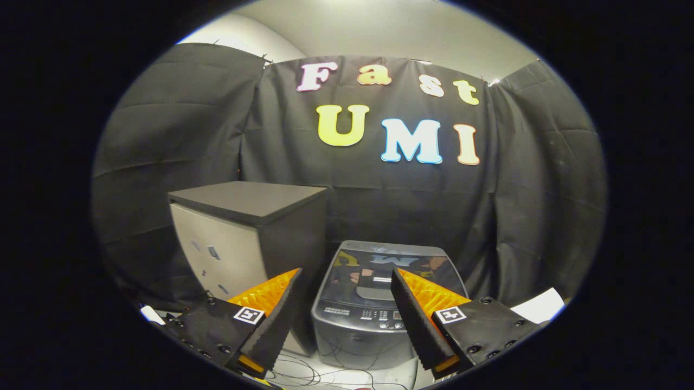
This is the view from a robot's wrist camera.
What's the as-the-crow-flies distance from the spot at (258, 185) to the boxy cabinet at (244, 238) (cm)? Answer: 30.3
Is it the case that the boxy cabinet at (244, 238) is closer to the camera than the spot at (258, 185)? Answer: Yes
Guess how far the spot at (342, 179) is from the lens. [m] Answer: 1.019
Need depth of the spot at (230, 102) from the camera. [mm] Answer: 703
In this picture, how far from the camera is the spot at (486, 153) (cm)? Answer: 87.1
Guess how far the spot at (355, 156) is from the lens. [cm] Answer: 100.0
